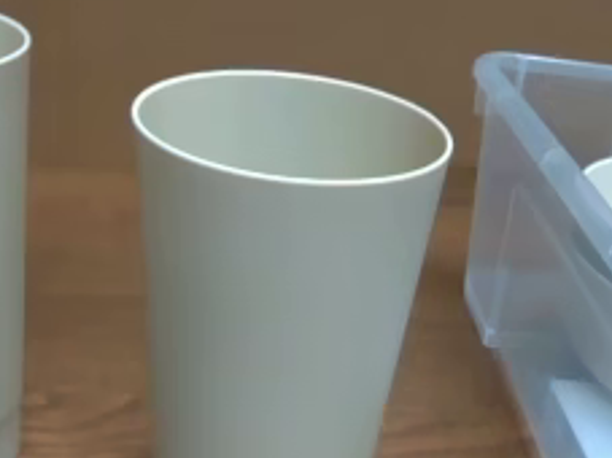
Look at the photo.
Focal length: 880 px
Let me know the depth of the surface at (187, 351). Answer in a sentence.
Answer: The depth is 249mm.
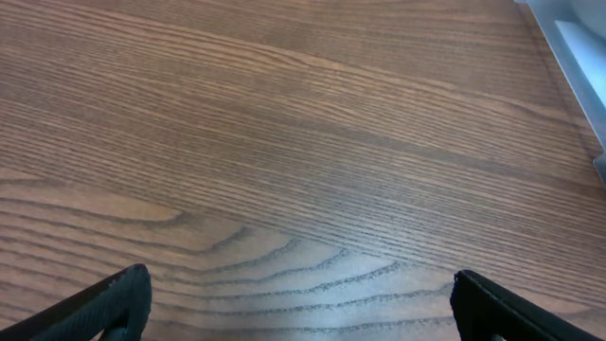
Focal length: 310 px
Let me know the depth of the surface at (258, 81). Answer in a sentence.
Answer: The depth is 244mm.
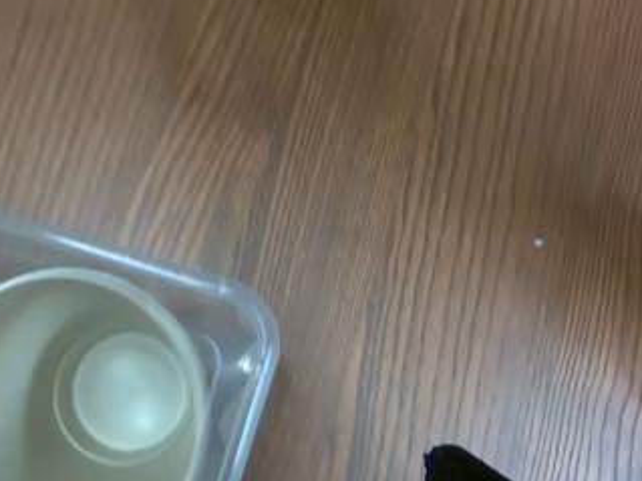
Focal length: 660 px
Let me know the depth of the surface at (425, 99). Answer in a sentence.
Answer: The depth is 459mm.
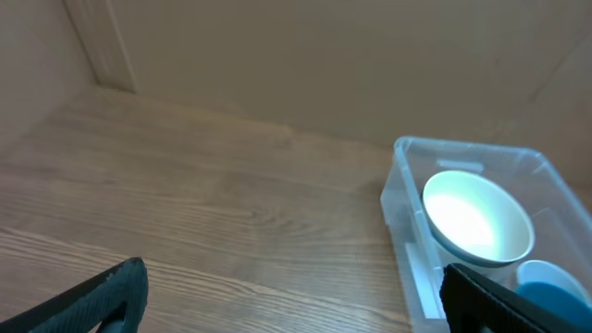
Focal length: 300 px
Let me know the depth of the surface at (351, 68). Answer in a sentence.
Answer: The depth is 574mm.
